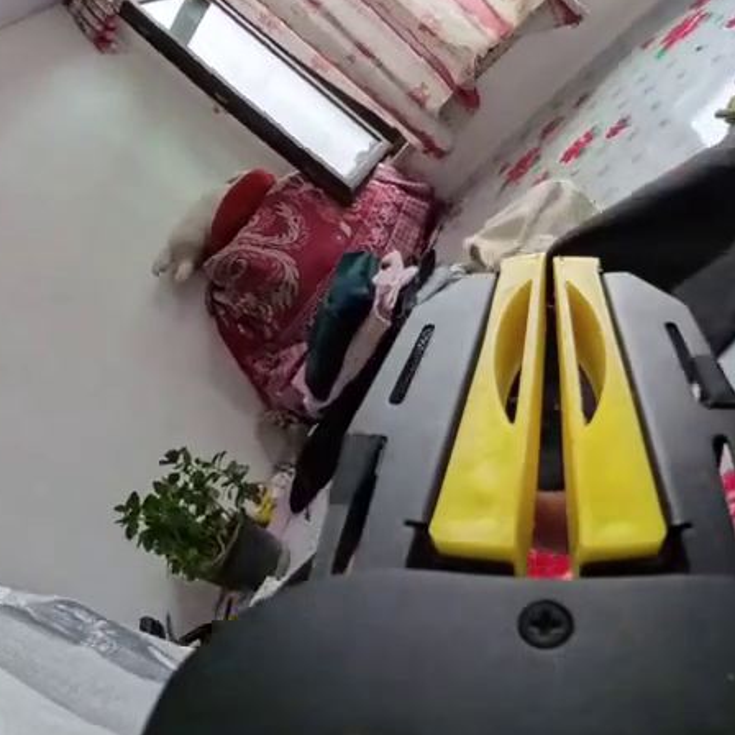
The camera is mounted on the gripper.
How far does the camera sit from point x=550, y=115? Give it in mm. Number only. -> 1435
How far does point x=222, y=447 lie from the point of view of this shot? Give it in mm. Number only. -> 1694
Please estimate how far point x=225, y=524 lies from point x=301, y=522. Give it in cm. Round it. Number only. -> 20
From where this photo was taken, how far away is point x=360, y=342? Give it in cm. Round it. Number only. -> 88
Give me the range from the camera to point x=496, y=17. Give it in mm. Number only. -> 1318
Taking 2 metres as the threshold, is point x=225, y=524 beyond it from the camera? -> no
